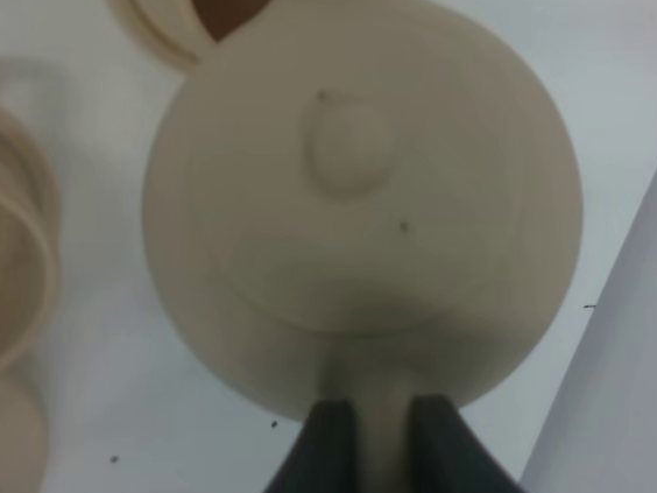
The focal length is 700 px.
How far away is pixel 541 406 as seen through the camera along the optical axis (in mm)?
425

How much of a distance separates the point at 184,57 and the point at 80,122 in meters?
0.035

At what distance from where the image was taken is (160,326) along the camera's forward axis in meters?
0.247

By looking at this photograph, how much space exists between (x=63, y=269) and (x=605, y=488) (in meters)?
0.362

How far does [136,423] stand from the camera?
0.259 meters

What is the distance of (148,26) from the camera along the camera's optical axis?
19.7 cm

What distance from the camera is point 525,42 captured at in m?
0.288

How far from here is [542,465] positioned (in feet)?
1.506

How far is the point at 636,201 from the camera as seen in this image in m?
0.388

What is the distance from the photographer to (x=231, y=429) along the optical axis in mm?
287

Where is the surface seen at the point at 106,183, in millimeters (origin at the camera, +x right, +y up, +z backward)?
(-67, 19, -214)

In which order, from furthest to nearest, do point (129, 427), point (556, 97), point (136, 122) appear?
point (556, 97) → point (129, 427) → point (136, 122)

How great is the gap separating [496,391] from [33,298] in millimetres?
276

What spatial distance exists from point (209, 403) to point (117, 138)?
4.52 inches

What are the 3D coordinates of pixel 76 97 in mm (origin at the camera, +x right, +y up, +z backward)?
(-70, 41, -198)

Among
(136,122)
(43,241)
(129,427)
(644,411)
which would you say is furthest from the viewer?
(644,411)

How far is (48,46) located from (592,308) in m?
0.329

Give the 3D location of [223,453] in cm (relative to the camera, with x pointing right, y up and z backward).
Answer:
(-4.3, -8.5, -29.0)

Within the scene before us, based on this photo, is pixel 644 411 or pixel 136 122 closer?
pixel 136 122

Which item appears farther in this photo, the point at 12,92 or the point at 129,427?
the point at 129,427

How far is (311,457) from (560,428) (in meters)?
0.396

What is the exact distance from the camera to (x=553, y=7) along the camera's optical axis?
289mm
